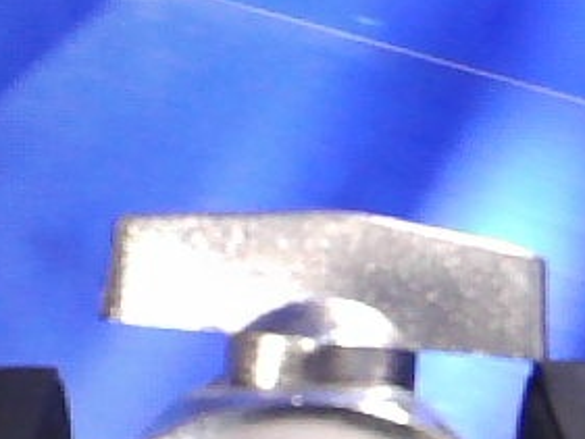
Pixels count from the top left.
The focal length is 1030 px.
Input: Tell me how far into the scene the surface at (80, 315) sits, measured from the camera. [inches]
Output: 13.8 inches.
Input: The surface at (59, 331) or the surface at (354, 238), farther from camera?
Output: The surface at (59, 331).
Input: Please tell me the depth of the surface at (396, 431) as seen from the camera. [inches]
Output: 3.7 inches.
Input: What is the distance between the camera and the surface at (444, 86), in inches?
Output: 16.5 inches.
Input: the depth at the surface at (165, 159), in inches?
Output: 15.7 inches.
